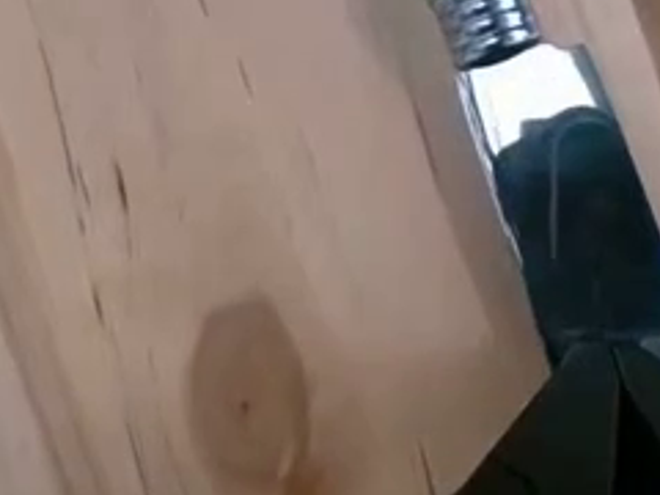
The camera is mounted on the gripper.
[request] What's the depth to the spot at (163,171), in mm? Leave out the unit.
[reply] 126
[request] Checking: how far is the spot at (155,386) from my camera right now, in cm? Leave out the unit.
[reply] 12.7
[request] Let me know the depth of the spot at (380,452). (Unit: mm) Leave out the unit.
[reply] 118
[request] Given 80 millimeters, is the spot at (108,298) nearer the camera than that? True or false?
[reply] False.
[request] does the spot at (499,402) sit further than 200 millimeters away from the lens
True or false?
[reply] False.
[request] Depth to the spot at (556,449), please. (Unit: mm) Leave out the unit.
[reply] 74
